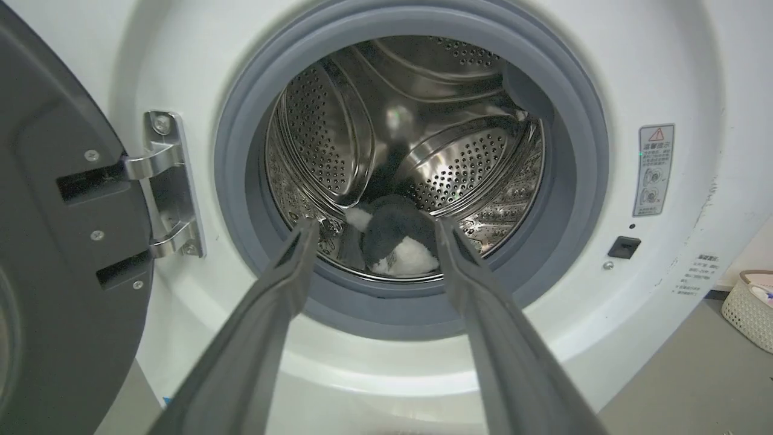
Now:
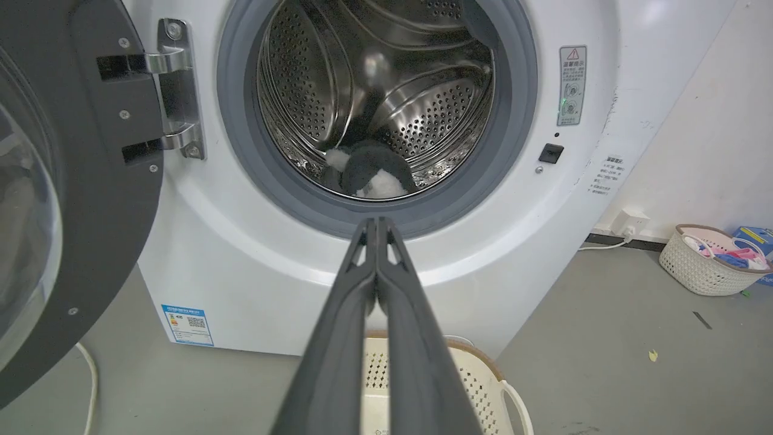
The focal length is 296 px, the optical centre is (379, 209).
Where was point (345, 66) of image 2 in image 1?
[366, 119]
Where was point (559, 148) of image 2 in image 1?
[635, 242]
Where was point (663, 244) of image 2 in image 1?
[726, 292]
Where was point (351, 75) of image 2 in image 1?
[372, 128]
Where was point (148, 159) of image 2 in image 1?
[131, 276]
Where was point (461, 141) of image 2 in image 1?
[495, 194]
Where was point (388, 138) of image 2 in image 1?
[412, 190]
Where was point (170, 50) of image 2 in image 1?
[158, 147]
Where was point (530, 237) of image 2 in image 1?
[596, 343]
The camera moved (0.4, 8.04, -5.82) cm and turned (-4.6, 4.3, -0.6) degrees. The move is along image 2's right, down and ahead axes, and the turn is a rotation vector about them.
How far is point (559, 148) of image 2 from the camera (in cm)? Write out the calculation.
In image 1: (635, 242)
Lens distortion: too large to triangulate
Depth ≈ 33.4 cm
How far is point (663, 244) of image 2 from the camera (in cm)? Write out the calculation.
In image 1: (726, 292)
Lens distortion: too large to triangulate
Depth ≈ 109.5 cm
